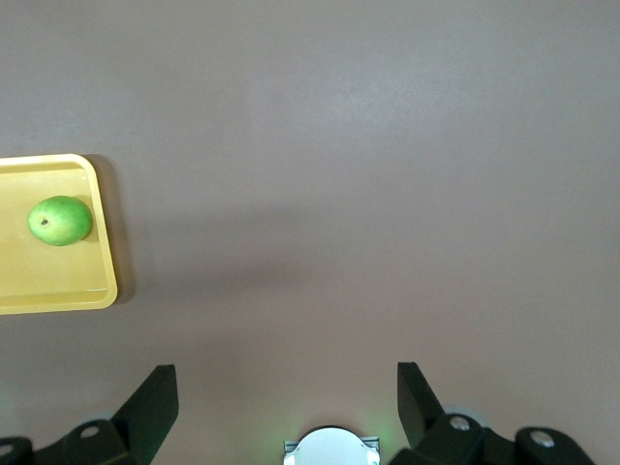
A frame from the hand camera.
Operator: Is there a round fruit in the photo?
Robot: Yes, there is.
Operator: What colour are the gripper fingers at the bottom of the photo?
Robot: The gripper fingers are black.
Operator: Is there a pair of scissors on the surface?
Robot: No, there are no scissors in view.
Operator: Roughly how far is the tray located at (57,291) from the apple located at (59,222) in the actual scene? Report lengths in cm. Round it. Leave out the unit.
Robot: 17
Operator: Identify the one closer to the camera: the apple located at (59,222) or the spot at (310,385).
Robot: apple located at (59,222)
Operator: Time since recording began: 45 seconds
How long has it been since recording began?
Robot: 45 seconds
